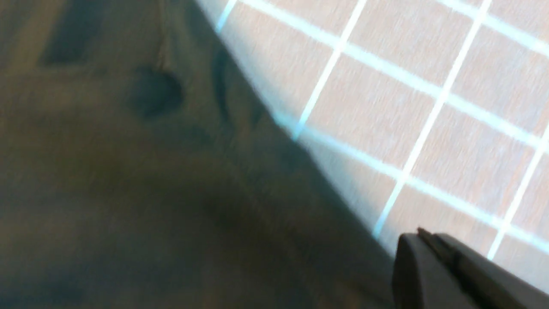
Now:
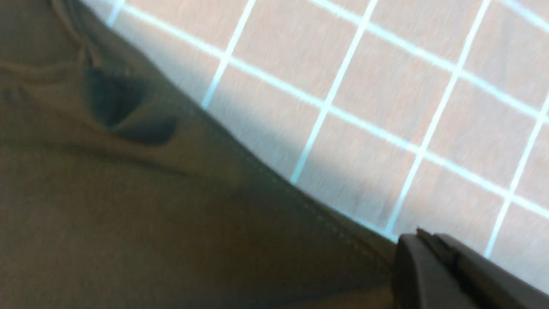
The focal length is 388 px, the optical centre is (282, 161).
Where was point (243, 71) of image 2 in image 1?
[359, 58]
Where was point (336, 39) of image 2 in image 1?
[453, 29]
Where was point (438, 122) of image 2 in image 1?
out of view
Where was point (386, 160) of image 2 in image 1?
[504, 154]
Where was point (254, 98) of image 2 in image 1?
[369, 86]
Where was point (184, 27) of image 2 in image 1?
[304, 15]
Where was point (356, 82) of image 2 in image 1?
[473, 72]
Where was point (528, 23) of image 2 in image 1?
out of view
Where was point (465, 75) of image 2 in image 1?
out of view
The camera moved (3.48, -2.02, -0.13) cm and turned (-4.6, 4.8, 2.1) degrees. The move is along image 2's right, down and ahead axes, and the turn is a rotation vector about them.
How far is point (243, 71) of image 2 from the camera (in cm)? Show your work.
Match in image 1: (359, 58)
Lens distortion: small
With the camera's turn undone = (359, 58) rotated by (4.6, -4.8, -2.1) degrees = (323, 23)
Disparity in x = 323 - 243 = 80 px
Pixels from centre = 323 - 282 = 41 px
Depth = (focal length * move right - pixels from centre * move ahead) / disparity = (388 * 3.48 - 41 * (-0.13)) / 80 = (1350.24 - (-5.33)) / 80 = 1355.57 / 80 = 16.9 cm
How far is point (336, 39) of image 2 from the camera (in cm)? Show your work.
Match in image 1: (453, 29)
Lens distortion: small
With the camera's turn undone = (453, 29) rotated by (4.6, -4.8, -2.1) degrees = (415, -8)
Disparity in x = 415 - 336 = 79 px
Pixels from centre = 415 - 282 = 133 px
Depth = (focal length * move right - pixels from centre * move ahead) / disparity = (388 * 3.48 - 133 * (-0.13)) / 79 = (1350.24 - (-17.29)) / 79 = 1367.53 / 79 = 17.3 cm
